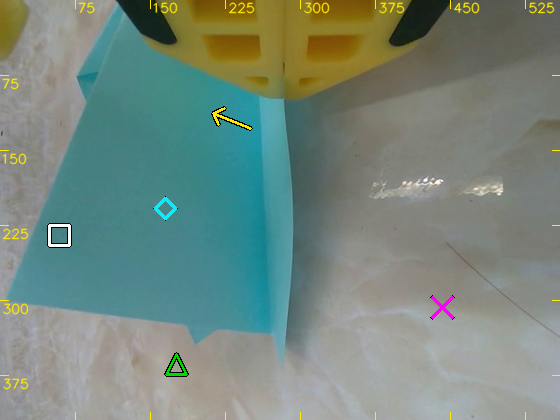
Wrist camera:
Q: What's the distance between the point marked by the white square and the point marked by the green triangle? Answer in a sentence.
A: It comes to 10.5 centimetres.
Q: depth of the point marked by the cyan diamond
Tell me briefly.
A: Depth: 9.4 centimetres.
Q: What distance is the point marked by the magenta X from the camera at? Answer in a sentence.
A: The depth is 8.4 centimetres.
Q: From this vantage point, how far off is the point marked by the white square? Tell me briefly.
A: Estimated at 8.1 centimetres.
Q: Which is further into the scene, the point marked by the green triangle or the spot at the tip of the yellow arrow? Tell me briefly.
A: The point marked by the green triangle, by depth.
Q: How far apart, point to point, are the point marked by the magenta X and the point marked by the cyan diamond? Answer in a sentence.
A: It's about 7.6 centimetres.
